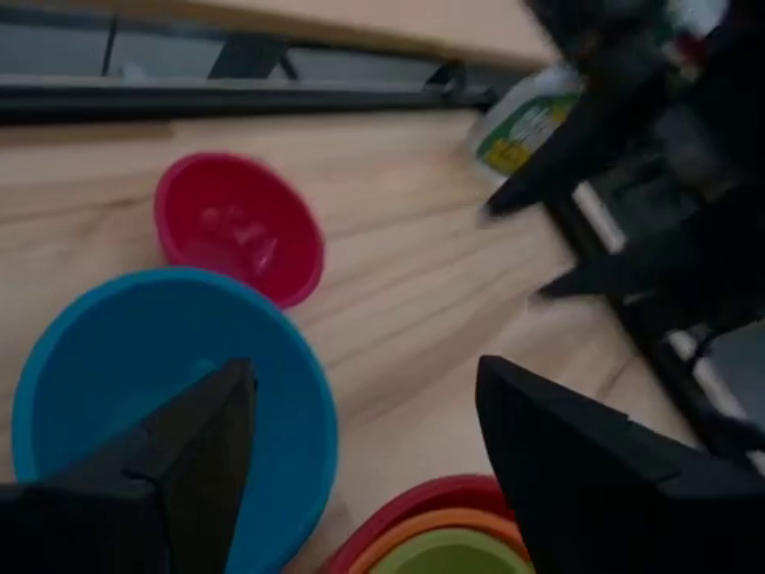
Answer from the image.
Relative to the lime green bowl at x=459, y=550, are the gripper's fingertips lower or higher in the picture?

higher

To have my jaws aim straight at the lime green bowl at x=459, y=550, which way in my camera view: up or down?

down

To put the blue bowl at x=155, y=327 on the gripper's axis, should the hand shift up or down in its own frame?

down

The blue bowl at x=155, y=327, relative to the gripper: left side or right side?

left

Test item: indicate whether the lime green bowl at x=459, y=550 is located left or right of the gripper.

right

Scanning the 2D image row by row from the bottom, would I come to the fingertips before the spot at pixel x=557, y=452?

no

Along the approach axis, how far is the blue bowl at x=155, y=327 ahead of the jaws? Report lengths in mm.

156

